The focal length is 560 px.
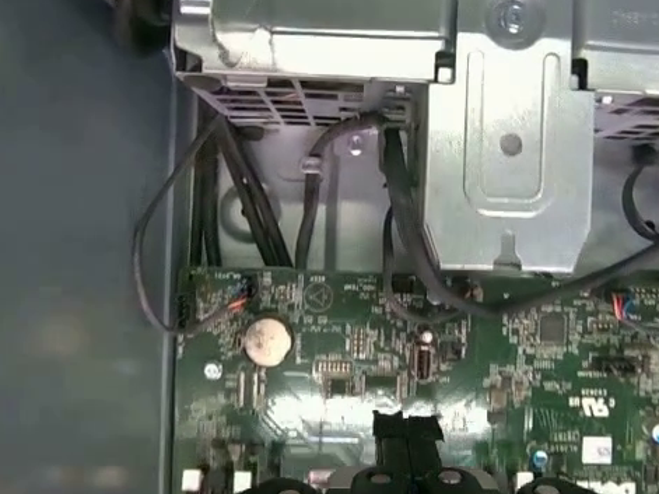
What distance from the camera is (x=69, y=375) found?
164mm

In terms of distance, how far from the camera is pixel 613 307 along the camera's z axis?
0.24 m

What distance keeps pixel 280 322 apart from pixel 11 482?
0.381 ft

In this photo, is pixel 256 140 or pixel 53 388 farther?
pixel 256 140

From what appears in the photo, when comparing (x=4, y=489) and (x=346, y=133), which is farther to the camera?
(x=346, y=133)

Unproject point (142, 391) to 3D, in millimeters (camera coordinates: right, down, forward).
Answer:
(-72, 55, 221)

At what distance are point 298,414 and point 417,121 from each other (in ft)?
0.47

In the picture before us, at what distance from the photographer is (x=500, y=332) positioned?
240mm

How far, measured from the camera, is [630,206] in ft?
0.73

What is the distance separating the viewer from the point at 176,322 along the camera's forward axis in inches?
9.34

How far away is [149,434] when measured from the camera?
0.754 feet

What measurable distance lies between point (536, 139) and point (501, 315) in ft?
0.35

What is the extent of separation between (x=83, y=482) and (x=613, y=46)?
0.20 m

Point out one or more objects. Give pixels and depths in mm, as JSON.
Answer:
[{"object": "round coin battery", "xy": [265, 336], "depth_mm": 239}, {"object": "metal drive cage", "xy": [514, 108], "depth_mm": 154}]

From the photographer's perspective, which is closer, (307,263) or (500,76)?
(500,76)

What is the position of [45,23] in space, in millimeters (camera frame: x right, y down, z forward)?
(-71, -56, 142)

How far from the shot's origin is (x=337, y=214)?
0.839 feet

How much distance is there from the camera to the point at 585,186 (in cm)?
15.3
